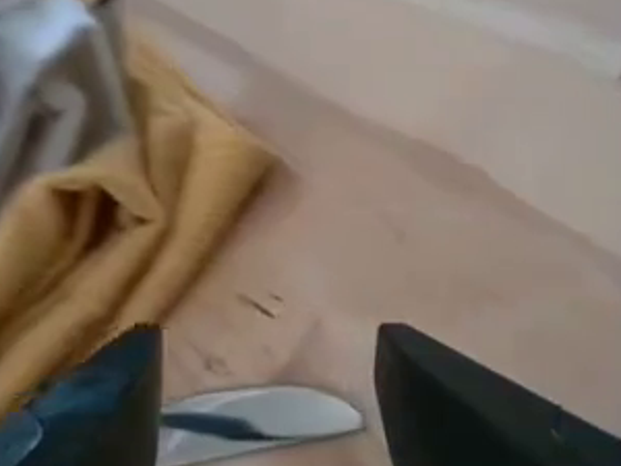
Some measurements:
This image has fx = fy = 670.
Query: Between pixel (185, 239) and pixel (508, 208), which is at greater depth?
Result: pixel (185, 239)
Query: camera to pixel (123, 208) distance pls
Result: about 209 mm
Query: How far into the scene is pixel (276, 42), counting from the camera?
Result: about 247 mm
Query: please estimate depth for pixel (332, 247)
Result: about 204 mm
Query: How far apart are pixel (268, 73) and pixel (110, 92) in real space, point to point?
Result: about 58 mm
